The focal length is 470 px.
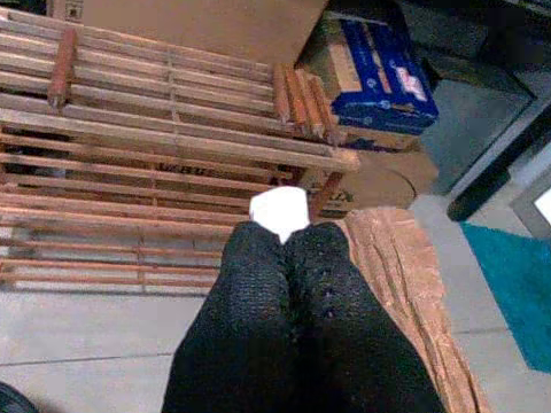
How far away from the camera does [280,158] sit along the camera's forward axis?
0.718m

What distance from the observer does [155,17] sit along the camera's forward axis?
80.7 centimetres

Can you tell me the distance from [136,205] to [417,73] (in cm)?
72.1

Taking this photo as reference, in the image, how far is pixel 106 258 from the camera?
3.165 ft

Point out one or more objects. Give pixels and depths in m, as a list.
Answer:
- brown paper scrap [403, 301]: 0.123 m

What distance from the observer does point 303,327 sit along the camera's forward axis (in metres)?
0.070

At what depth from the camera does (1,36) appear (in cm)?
64.5

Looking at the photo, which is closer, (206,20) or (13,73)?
(13,73)

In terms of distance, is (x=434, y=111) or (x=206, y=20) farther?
(x=434, y=111)

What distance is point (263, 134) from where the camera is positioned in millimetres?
779

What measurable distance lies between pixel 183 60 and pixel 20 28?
25.3cm

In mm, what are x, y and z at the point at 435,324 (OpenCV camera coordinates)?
(40, 29, 118)

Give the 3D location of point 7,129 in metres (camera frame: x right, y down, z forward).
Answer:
(-0.472, -0.137, 0.786)

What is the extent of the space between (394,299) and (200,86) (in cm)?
68.2

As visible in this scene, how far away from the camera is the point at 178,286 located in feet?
3.182

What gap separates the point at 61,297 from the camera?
0.894 metres

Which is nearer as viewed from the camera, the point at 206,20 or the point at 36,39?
the point at 36,39
